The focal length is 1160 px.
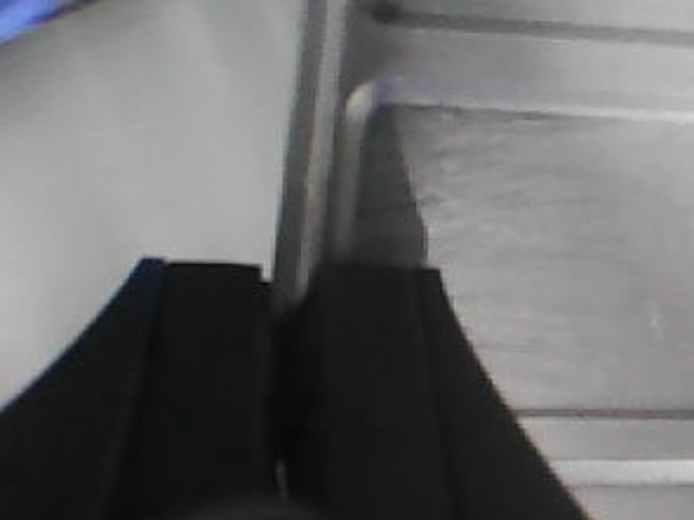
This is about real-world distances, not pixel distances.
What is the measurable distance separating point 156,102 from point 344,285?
0.854 meters

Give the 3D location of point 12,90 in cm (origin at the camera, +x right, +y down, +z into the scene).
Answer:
(-26.7, -13.4, 90.5)

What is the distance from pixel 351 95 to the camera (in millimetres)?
137

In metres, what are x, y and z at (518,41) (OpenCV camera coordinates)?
(0.021, -0.027, 0.142)

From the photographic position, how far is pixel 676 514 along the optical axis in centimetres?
16.4

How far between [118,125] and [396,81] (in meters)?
0.824

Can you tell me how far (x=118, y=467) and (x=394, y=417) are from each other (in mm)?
21

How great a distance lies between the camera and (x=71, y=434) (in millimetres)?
83

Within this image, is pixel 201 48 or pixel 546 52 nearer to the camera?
pixel 546 52

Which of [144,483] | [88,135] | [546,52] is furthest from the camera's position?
[88,135]

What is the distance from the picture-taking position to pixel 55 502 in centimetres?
7.4

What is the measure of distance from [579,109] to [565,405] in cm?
3.9

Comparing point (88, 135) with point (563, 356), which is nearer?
point (563, 356)

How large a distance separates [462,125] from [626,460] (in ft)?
0.165

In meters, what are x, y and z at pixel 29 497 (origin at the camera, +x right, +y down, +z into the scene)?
(-0.020, 0.015, 0.075)

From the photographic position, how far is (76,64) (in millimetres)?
915

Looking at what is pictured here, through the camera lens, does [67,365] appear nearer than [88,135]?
Yes

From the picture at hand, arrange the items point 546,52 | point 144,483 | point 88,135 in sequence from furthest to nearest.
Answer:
point 88,135 → point 546,52 → point 144,483

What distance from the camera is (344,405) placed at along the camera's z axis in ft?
0.294

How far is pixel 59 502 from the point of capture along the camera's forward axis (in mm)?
74

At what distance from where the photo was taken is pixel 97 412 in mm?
86

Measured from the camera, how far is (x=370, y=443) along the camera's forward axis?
8.6cm
